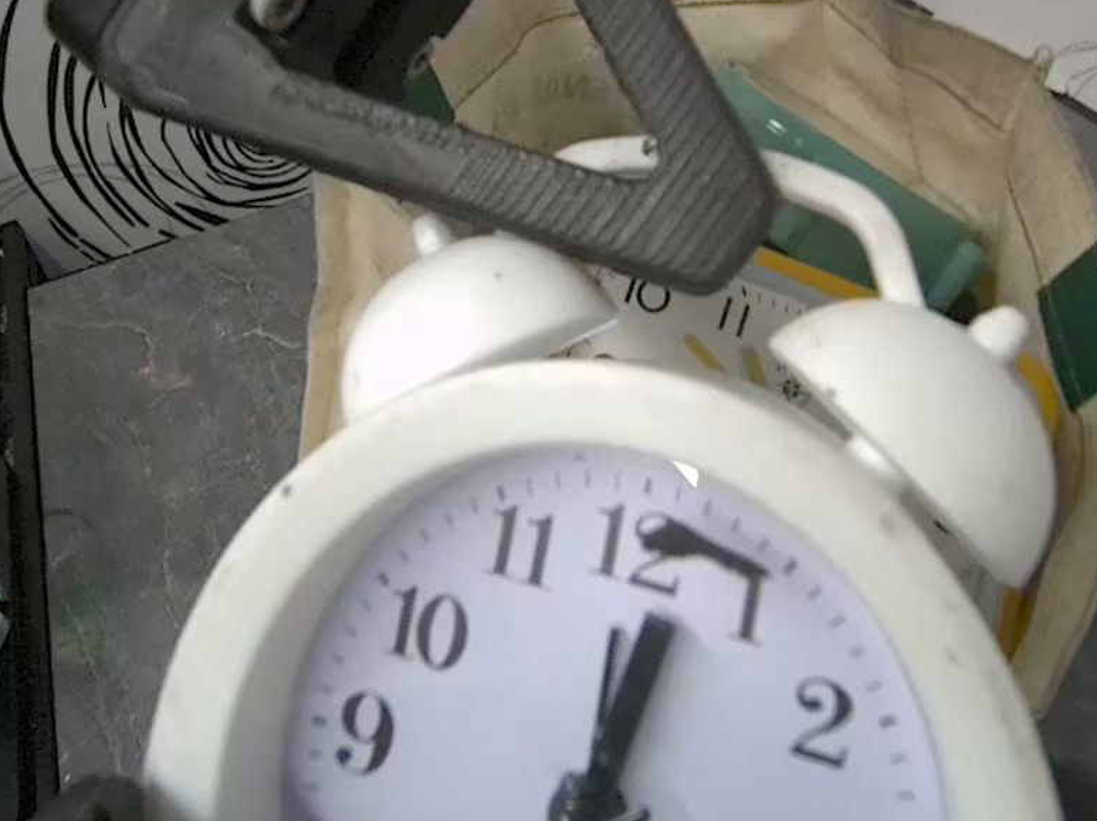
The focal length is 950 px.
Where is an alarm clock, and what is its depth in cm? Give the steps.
Location: (601, 800)
Edges: (179, 642), (991, 642)
Size in the image = 991 - 179 = 812 px
True size ≈ 7.6 cm
Distance from the camera = focal length * true size / size in the image = 950 * 7.6 / 812 = 8.9 cm
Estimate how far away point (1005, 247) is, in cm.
33.4
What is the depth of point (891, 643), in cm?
8.3
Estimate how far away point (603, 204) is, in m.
0.120
